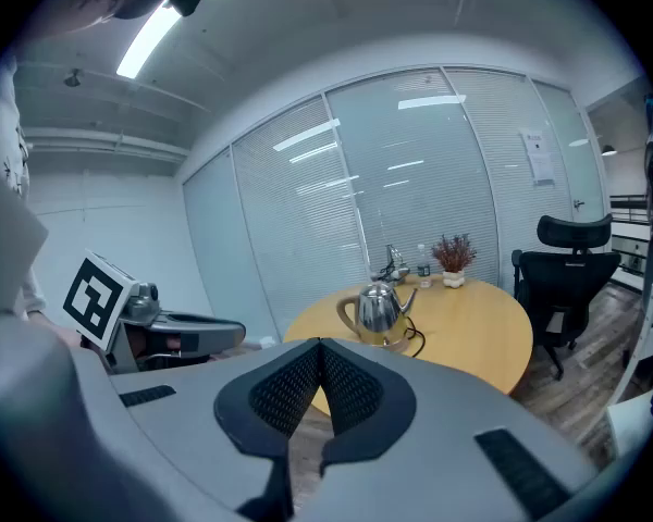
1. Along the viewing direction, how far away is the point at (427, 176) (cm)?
Close to 101.2cm.
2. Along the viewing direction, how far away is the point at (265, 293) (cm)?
Close to 160.7cm.
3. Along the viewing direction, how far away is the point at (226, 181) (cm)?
Close to 152.3cm.
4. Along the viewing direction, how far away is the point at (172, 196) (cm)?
Close to 165.4cm.
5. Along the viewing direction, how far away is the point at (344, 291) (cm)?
Close to 105.9cm.
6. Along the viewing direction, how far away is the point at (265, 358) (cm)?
Close to 7.8cm.
